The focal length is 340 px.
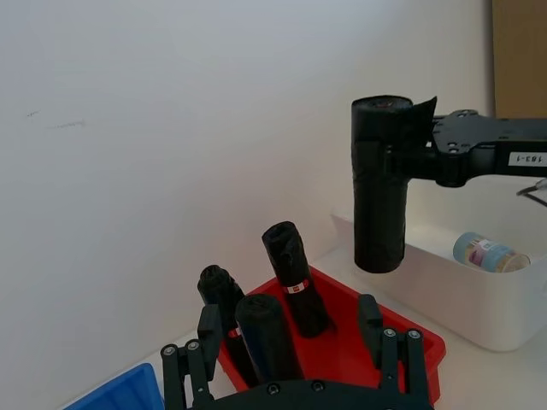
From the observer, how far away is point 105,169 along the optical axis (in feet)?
1.45

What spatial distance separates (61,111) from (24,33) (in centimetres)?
8.9

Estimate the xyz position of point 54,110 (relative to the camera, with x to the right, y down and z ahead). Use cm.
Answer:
(-26.7, -10.9, 40.4)

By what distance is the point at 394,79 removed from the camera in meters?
0.66

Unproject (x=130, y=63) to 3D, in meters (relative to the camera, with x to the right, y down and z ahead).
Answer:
(-0.187, -0.177, 0.434)

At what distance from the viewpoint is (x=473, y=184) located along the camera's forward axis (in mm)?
505

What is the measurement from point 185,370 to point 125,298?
38.0 cm

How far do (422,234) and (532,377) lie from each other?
29.5 centimetres

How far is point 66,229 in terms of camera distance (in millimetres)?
430

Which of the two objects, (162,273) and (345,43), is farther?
(345,43)

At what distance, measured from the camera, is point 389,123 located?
23.3 centimetres

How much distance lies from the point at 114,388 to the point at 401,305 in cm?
37.1

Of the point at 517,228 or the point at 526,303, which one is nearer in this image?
the point at 526,303

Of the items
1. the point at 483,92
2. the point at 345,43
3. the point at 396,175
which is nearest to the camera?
the point at 396,175

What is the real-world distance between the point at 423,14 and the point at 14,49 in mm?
681

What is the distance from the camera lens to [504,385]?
0.33 meters

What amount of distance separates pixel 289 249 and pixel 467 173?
0.21 meters

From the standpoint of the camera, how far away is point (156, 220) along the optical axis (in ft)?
1.59

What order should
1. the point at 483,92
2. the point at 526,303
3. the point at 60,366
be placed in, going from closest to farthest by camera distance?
the point at 526,303 < the point at 60,366 < the point at 483,92

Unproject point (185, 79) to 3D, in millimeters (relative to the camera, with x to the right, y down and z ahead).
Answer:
(-125, -169, 470)

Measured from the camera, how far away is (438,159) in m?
0.22

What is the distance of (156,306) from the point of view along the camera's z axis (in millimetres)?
507

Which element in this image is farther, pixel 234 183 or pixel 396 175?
pixel 234 183
